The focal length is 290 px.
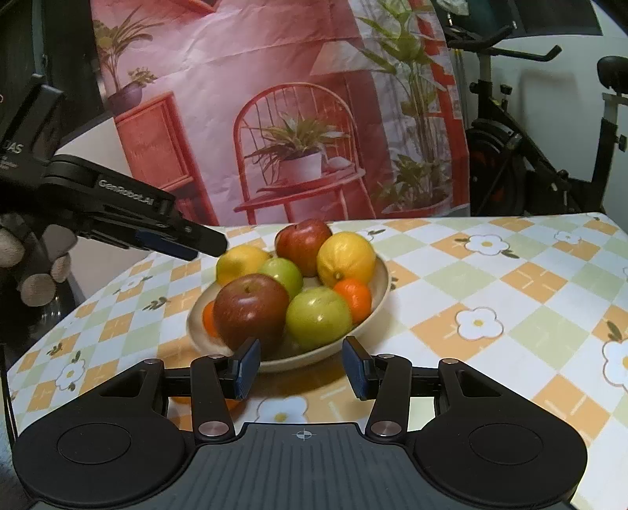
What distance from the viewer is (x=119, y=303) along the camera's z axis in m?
0.409

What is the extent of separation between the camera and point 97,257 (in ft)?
3.611

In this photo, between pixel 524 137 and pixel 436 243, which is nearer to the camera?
pixel 436 243

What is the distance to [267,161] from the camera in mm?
868

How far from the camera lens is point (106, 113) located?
901mm

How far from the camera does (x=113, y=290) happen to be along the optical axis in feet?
1.535

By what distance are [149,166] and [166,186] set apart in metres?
0.089

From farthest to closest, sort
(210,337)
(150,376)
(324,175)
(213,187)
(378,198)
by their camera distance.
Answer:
1. (378,198)
2. (324,175)
3. (213,187)
4. (210,337)
5. (150,376)

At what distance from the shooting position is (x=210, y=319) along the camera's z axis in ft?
0.830

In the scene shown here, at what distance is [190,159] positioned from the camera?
79.9 centimetres

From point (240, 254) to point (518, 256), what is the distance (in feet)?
0.986

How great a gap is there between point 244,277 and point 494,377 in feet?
0.647

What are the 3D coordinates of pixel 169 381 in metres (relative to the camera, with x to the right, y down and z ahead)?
(-0.044, 0.036, 0.088)

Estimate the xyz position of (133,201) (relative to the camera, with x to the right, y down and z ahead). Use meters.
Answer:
(-0.093, -0.041, 0.140)

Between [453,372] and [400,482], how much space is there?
52 millimetres

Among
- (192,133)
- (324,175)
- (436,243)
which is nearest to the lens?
(436,243)

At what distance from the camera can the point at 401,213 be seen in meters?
1.062

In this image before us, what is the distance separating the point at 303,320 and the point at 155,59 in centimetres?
92.7

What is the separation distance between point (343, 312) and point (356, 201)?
2.851 ft

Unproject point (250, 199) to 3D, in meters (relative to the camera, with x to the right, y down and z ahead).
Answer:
(-0.162, -0.242, 0.909)

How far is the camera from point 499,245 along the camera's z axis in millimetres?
281

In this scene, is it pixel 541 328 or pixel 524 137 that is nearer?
pixel 541 328

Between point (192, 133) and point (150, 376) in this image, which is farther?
point (192, 133)
